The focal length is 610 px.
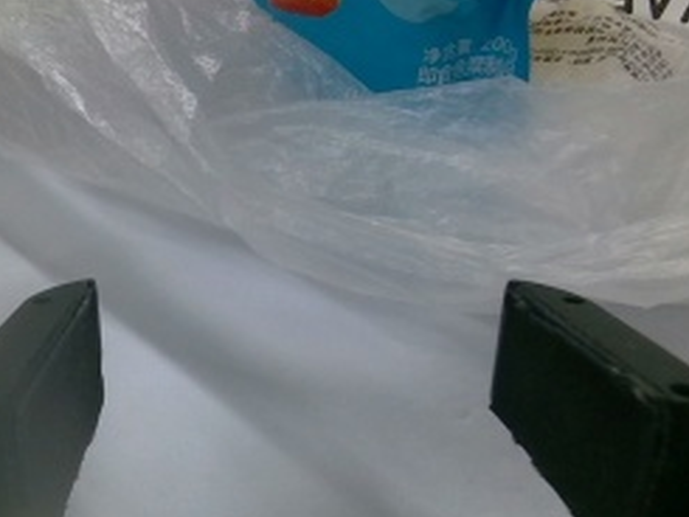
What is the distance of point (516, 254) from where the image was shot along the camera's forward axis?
188 millimetres

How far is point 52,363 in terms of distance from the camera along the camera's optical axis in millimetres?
73

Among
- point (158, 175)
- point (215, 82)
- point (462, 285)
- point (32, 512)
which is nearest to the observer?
point (32, 512)

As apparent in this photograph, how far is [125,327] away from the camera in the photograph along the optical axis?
168mm

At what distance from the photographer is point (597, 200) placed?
0.202 meters

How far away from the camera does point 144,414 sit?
151 mm

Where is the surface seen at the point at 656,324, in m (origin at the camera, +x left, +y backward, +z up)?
(-0.082, -0.179, -0.018)

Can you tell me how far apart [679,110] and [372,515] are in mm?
172

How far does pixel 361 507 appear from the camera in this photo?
0.139 m

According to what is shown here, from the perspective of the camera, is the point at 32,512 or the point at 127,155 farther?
the point at 127,155

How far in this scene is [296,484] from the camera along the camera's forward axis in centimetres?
14.1

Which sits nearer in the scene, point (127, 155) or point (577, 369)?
point (577, 369)

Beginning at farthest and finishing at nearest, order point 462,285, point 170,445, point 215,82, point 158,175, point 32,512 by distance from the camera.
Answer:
point 215,82
point 158,175
point 462,285
point 170,445
point 32,512

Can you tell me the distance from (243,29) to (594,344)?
0.638ft

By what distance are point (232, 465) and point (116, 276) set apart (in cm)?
7.2

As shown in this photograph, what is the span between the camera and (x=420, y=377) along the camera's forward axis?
16.3 cm

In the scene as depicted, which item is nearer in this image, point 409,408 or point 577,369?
point 577,369

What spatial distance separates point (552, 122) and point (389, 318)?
0.093 m

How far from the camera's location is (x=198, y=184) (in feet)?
0.653

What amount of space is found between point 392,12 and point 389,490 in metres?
0.144

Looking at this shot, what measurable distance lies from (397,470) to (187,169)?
117mm

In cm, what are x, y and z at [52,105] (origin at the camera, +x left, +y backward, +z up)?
(10.6, -21.0, 5.6)

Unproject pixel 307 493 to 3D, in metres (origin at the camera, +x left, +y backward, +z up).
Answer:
(0.009, -0.140, -0.054)
